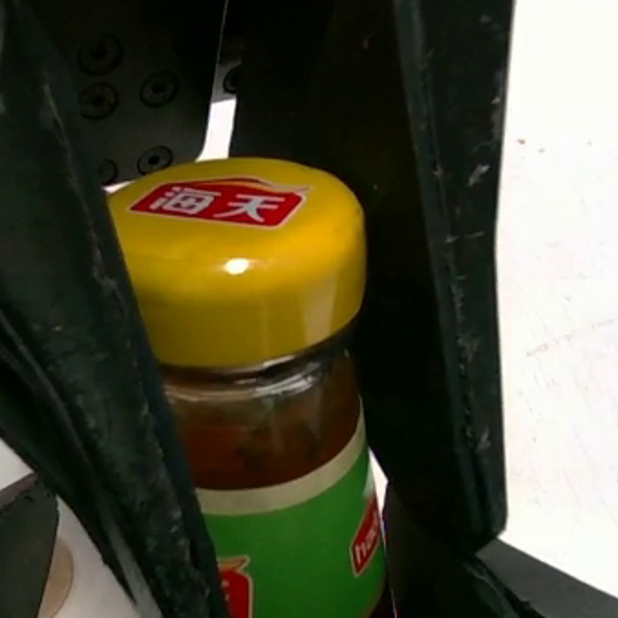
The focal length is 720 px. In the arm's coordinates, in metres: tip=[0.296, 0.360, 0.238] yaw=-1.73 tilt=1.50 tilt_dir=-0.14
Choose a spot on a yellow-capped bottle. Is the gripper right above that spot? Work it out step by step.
Yellow-capped bottle: pixel (242, 249)
Spot straight below the gripper: (218, 491)
Offset right in the picture: about 0.019 m
Offset up in the picture: about -0.017 m (measured parallel to the ground, though from here the point appears above the landing spot)
Picture right, in the arm's axes = (cos(yaw), sin(yaw)) = (cos(-1.73), sin(-1.73)) = (-0.159, -0.987)
Picture up, in the arm's axes = (-sin(yaw), cos(yaw)) = (0.987, -0.159)
Move = offset right * picture right + offset up * picture up = 0.019 * (-0.159, -0.987) + (-0.017) * (0.987, -0.159) = (-0.020, -0.016) m
Goal = tip + move = (0.296, 0.360) + (-0.020, -0.016) = (0.276, 0.344) m
Distance to move = sqrt((-0.020)^2 + (-0.016)^2) = 0.026 m
Lined up (within 0.02 m)? 0.026 >= 0.02, so no
